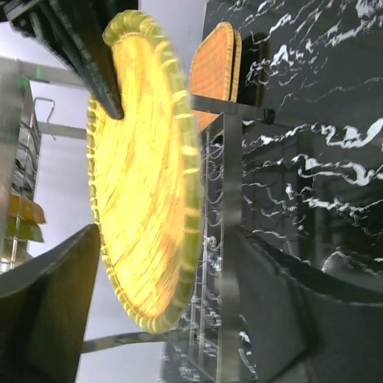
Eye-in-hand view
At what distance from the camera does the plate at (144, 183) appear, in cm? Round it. about 19 cm
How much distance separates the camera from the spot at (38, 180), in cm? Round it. about 68 cm
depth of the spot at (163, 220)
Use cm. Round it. about 17 cm
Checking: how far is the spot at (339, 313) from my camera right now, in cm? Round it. about 6 cm
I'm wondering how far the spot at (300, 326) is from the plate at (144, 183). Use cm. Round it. about 13 cm
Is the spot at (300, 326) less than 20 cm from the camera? yes
